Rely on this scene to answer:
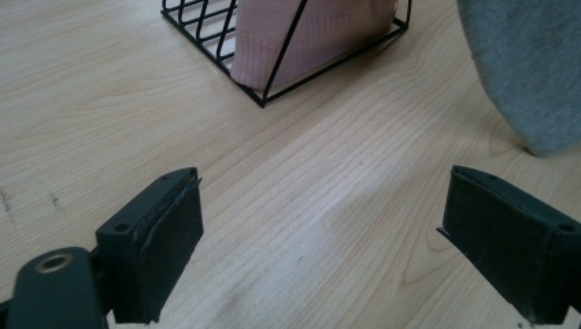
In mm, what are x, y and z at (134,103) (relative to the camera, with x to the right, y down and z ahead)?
(-114, -45, 218)

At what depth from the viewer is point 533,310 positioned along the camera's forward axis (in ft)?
0.227

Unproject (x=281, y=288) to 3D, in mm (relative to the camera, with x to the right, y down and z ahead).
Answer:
(-4, 64, 152)

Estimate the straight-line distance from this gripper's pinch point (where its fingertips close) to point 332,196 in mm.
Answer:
76

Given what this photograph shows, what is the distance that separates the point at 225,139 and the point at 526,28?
0.199 metres

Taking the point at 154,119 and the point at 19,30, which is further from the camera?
the point at 19,30

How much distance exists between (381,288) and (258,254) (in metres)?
0.068

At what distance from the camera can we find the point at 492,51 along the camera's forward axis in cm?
18.3

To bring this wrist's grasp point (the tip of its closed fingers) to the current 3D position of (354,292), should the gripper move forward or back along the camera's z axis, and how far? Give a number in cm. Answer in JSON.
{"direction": "forward", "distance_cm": 4.1}

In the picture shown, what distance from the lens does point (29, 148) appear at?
189 millimetres

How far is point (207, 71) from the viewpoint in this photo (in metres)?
0.244

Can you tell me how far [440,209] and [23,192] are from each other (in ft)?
0.824

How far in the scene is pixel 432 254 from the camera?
6.63 inches

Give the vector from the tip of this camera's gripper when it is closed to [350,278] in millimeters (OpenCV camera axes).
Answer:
(21, 55, 45)

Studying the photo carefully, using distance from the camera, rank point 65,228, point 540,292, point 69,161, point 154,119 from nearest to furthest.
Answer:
point 540,292, point 65,228, point 69,161, point 154,119

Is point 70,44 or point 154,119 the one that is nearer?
point 154,119

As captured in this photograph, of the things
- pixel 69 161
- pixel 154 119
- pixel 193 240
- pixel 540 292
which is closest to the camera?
pixel 540 292

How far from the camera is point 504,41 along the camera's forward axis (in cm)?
18.0

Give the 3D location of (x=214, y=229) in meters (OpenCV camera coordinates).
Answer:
(-0.043, 0.037, 0.168)

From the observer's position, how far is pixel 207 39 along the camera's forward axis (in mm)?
264

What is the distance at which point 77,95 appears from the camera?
0.219 m

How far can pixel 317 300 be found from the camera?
15.0 centimetres

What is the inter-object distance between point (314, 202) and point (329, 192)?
12 mm

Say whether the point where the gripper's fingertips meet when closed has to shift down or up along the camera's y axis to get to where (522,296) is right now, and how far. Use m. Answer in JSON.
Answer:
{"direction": "down", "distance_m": 0.025}

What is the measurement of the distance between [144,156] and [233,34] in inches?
5.84

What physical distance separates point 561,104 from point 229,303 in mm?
243

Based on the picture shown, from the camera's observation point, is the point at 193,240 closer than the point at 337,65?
Yes
